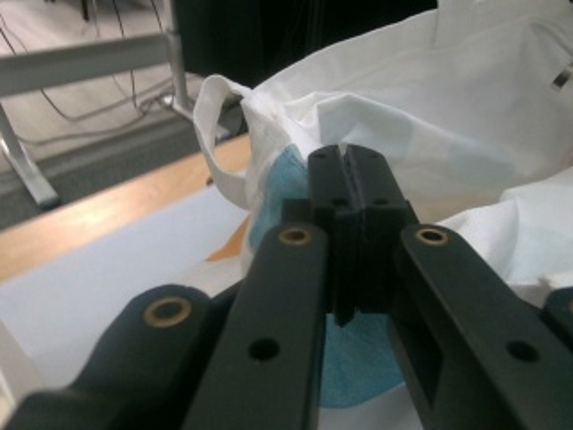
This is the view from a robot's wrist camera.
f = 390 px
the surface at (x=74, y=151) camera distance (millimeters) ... 1726
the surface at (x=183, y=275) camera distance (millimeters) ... 408
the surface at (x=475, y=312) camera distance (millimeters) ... 59
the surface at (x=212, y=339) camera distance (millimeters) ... 66
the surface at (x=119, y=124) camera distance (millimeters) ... 1919
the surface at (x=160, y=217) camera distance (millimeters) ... 473
